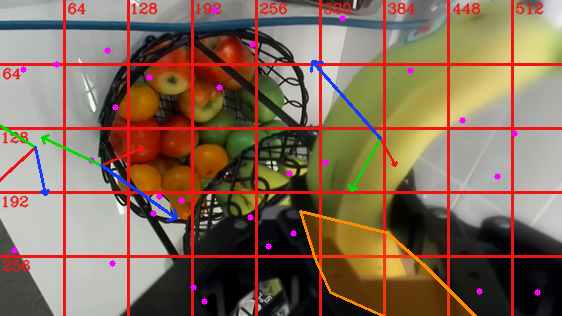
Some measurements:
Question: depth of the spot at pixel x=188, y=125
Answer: 19.8in

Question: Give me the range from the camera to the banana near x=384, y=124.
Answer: 4.9in

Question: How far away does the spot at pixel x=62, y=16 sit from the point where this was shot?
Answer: 15.8in

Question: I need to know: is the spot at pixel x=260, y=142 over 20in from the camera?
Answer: no

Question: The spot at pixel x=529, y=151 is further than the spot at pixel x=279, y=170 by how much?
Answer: 6.8in

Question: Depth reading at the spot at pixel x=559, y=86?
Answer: 16.5in

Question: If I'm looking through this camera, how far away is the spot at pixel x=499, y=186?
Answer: 20.0in

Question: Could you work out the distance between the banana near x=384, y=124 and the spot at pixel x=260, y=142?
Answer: 7.7in

